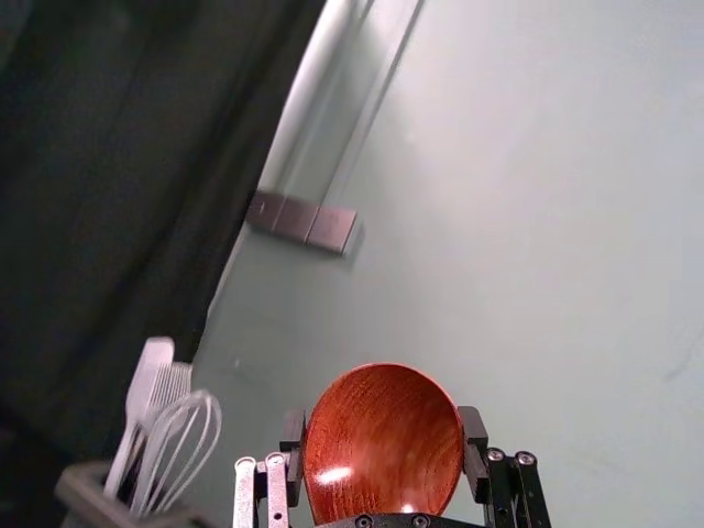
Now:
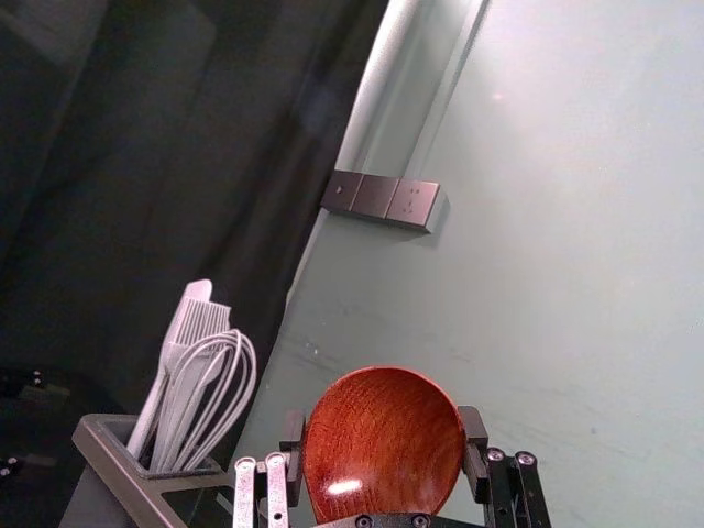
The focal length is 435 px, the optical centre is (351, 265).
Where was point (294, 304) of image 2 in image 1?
[215, 315]
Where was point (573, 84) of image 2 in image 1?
[473, 135]
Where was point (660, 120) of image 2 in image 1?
[536, 177]
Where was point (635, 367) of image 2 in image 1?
[507, 380]
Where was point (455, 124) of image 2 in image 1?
[373, 157]
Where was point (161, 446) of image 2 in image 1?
[142, 494]
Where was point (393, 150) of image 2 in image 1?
[315, 173]
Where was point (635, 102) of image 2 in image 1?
[519, 159]
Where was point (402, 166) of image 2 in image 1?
[323, 190]
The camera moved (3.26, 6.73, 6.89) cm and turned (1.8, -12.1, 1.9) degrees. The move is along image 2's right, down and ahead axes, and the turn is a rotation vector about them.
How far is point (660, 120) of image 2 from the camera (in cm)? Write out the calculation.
Same point in image 1: (536, 177)
Lens distortion: small
Corrected for the turn = (536, 177) rotated by (-1.8, 12.1, -1.9) degrees = (652, 173)
Parallax in y = 173 − 120 = 53 px
Pixels from centre = 173 − 265 = -92 px
Depth = (focal length × move down − pixels from centre × move ahead) ÷ parallax = (435 × 6.73 − (-92) × 6.89) ÷ 53 = (2927.55 − (-633.88)) ÷ 53 = 3561.43 ÷ 53 = 67.2 cm
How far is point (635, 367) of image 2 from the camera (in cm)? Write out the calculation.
Same point in image 1: (507, 380)
Lens distortion: small
Corrected for the turn = (507, 380) rotated by (-1.8, 12.1, -1.9) degrees = (628, 401)
Parallax in y = 401 − 367 = 34 px
Pixels from centre = 401 − 265 = 136 px
Depth = (focal length × move down − pixels from centre × move ahead) ÷ parallax = (435 × 6.73 − 136 × 6.89) ÷ 34 = (2927.55 − 937.04) ÷ 34 = 1990.51 ÷ 34 = 58.5 cm
